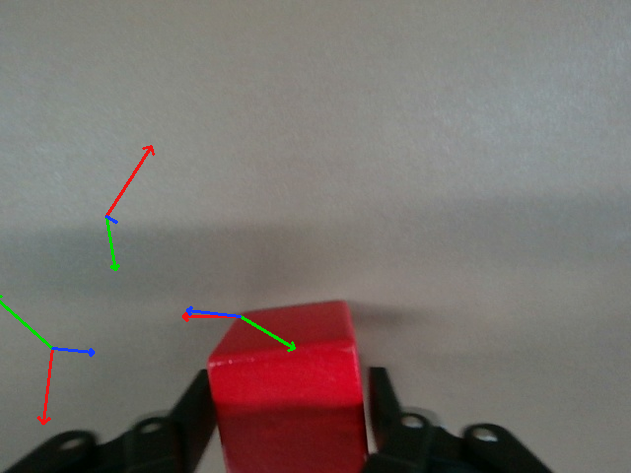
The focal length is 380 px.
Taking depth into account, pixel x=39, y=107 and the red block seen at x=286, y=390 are 14.6 cm apart.
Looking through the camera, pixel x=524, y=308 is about 16.1 cm away.
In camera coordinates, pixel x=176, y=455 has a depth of 9.5 cm.
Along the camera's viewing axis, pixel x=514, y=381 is 16.6 cm out.
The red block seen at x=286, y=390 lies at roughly 12.0 cm from the camera.
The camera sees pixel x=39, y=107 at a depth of 15.1 cm.
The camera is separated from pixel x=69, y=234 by 15.8 cm.
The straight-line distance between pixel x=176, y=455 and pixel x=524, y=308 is 14.2 cm.
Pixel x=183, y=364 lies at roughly 16.6 cm from the camera.
